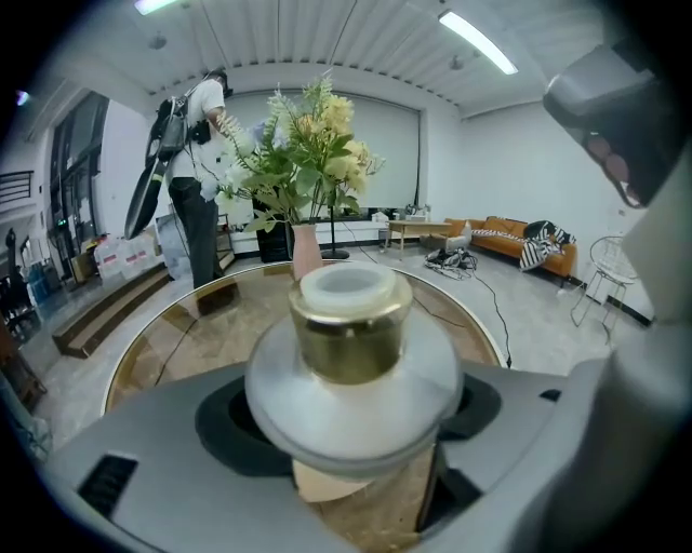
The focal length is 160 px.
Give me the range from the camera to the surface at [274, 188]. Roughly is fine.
22 centimeters
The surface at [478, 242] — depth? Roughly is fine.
220 centimeters
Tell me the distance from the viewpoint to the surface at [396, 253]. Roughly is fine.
225 centimeters
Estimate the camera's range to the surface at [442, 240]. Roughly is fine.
223 centimeters
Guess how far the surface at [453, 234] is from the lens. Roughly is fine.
228 centimeters
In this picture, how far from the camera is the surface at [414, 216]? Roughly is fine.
210 centimeters
